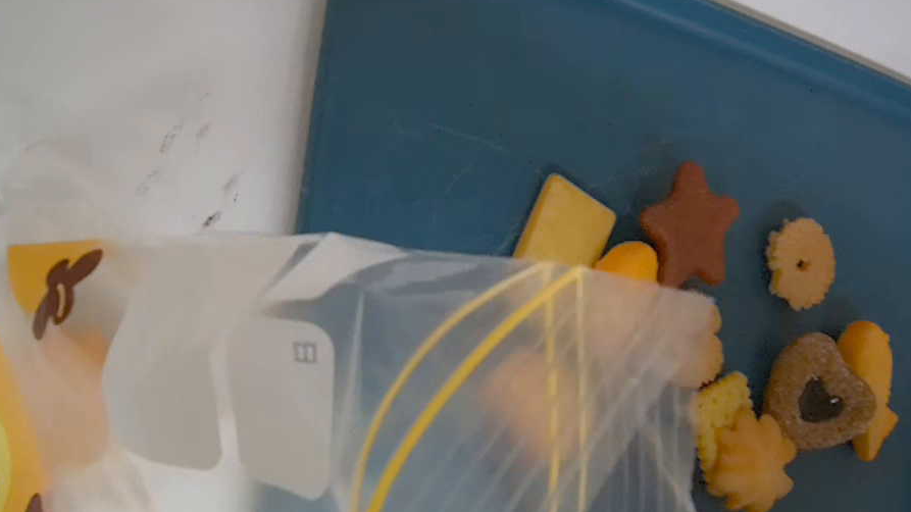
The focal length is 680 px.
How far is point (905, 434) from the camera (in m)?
0.359
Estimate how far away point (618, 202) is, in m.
0.296
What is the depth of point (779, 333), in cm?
32.7
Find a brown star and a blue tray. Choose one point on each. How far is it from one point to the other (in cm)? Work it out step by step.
Brown star: pixel (689, 221), depth ≈ 28.7 cm
Blue tray: pixel (512, 59), depth ≈ 28.0 cm
Offset in the image plane ≈ 9.7 cm
Depth offset = 28.7 - 28.0 = 0.7 cm
Total distance = √(offset in the image plane² + depth offset²) = √(9.7² + 0.7²) = 9.7 cm
